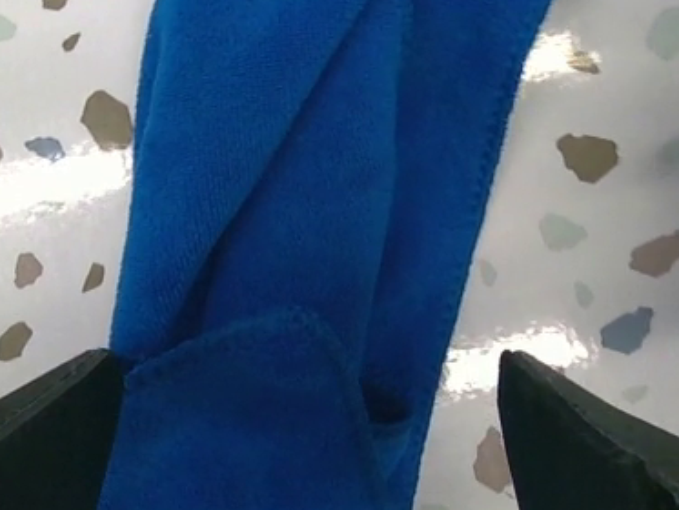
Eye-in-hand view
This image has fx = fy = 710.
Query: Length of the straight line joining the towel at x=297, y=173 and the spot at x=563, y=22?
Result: 10.0 centimetres
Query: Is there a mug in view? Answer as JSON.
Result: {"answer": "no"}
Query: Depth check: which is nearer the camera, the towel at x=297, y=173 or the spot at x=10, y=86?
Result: Closer: the towel at x=297, y=173
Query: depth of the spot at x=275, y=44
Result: Around 17.2 centimetres.
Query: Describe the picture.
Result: A folded blue cloth lies on a shiny white surface with a speckled pattern of brown, grey and pale green chips, with two dark gripper fingers at the lower edges.
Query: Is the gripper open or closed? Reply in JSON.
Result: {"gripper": "open"}
